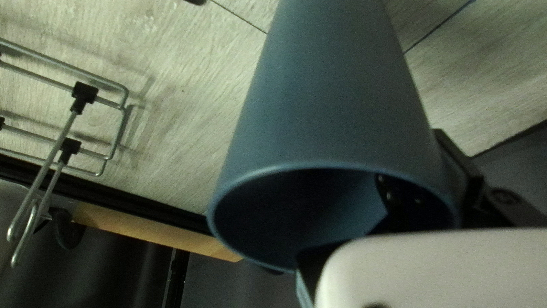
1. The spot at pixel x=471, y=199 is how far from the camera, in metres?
0.12 metres.
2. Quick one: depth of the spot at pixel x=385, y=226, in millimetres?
113 millimetres.
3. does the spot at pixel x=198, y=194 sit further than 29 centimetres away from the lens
Yes.
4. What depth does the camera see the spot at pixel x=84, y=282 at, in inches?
27 inches.
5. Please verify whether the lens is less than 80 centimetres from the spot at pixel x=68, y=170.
Yes.
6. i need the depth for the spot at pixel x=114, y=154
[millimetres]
378 millimetres.
